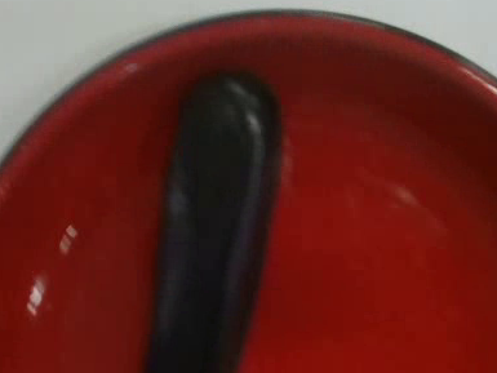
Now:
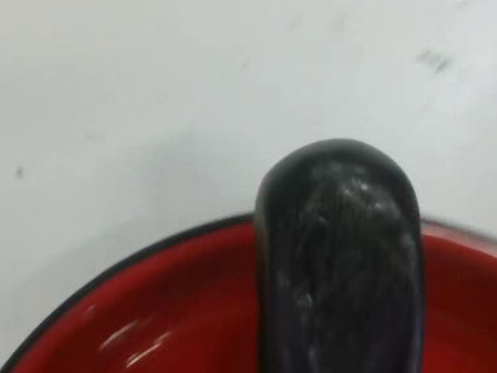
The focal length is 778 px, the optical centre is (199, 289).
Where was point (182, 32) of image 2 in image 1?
out of view
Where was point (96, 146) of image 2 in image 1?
out of view
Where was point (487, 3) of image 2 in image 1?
out of view
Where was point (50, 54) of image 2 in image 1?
out of view
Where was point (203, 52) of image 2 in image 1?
out of view
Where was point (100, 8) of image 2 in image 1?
out of view
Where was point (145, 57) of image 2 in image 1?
out of view
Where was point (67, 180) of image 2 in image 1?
out of view
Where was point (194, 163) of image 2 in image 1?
out of view
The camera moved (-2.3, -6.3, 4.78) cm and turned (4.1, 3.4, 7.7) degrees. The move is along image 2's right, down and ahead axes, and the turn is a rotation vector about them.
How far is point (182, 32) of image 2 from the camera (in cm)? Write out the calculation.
Match in image 1: out of view, so can't triangulate
Depth ≈ 27.8 cm
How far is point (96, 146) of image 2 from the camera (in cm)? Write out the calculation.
Match in image 1: out of view, so can't triangulate
Depth ≈ 27.6 cm
